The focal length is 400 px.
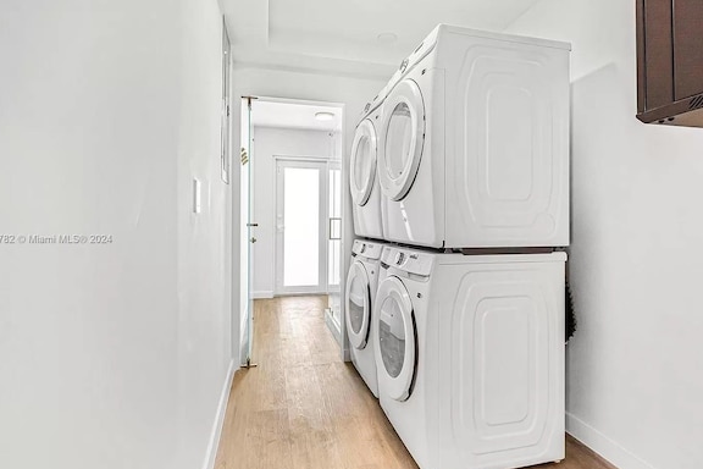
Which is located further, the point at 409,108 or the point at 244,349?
the point at 244,349

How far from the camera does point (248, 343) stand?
9.78ft

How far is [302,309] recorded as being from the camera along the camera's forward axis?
4891 mm

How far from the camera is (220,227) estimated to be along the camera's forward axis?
229 centimetres

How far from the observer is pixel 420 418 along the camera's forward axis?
5.49ft

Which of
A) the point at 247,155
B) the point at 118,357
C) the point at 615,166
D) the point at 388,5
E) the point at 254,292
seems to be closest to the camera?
the point at 118,357

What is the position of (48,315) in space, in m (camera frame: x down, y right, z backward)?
(0.13, -0.47, -0.62)

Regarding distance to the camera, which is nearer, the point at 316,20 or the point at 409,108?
the point at 409,108

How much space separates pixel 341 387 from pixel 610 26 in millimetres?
2461

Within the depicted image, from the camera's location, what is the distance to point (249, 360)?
2969mm

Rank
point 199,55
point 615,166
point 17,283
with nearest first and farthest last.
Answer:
1. point 17,283
2. point 199,55
3. point 615,166

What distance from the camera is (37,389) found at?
1.98ft

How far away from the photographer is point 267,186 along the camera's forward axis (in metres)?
5.63

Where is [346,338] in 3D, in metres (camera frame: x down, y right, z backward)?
(0.83, -0.04, -3.15)

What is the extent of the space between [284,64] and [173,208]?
7.55 feet

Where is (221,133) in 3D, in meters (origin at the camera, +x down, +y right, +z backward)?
(-0.56, -0.72, -2.22)

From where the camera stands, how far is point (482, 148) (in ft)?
5.56

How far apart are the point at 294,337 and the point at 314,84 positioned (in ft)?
7.38

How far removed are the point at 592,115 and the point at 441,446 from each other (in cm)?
168

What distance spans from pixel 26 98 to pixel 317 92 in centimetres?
272

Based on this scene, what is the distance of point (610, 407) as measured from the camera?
1803 millimetres

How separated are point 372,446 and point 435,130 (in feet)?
4.94
